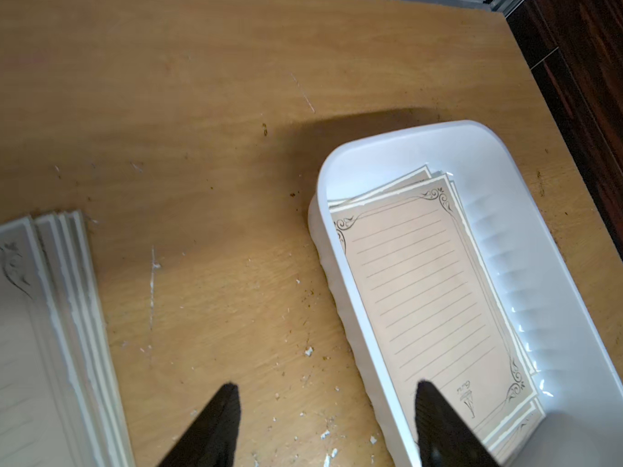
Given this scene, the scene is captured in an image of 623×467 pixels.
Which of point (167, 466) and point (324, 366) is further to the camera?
point (324, 366)

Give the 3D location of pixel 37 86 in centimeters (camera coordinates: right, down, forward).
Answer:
(-21.4, -10.8, 24.2)

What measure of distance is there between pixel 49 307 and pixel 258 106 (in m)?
0.228

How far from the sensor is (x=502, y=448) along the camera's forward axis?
0.999 feet

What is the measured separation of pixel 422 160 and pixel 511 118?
10.44 inches

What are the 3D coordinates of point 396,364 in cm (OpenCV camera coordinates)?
(7.9, 11.3, 28.5)

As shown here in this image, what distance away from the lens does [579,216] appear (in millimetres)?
467

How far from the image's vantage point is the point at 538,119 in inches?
19.31

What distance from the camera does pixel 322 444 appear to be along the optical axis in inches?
9.85

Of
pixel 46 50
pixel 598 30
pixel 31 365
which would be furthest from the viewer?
pixel 598 30

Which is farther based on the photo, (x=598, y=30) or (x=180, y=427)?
(x=598, y=30)

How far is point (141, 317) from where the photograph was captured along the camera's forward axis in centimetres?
22.9

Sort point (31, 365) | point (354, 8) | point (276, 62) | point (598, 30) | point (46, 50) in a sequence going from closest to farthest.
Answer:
1. point (31, 365)
2. point (46, 50)
3. point (276, 62)
4. point (354, 8)
5. point (598, 30)

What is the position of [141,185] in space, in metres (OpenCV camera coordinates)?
(-0.138, -0.037, 0.251)

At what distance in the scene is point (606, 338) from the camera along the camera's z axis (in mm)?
416

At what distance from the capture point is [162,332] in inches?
9.10

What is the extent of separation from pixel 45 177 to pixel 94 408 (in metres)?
0.156

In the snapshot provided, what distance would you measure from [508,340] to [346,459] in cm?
21.8

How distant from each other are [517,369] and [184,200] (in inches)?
14.92

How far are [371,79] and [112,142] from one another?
0.959 ft

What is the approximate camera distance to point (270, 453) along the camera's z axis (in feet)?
0.775

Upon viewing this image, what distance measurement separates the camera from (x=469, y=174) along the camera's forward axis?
348mm

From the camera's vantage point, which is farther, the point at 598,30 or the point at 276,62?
the point at 598,30
